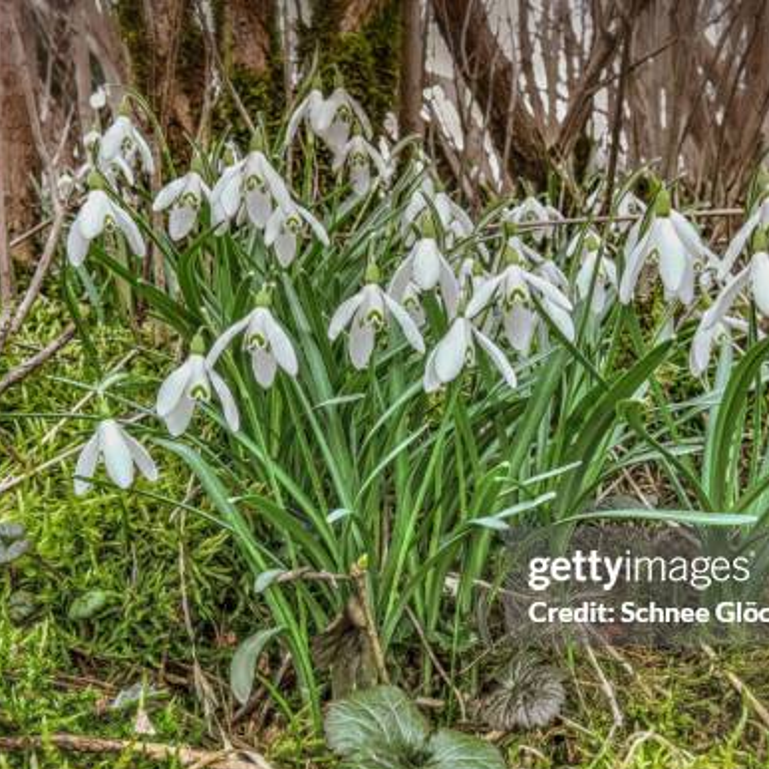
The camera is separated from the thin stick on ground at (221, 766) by 10.9 inches.
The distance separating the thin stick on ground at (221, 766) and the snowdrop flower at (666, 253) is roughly 7.1 inches.
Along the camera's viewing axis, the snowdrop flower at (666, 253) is 11.3 inches out.
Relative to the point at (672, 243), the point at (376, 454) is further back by 1.8 inches.
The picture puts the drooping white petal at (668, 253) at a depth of 11.3 inches.
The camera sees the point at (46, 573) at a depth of 13.3 inches.
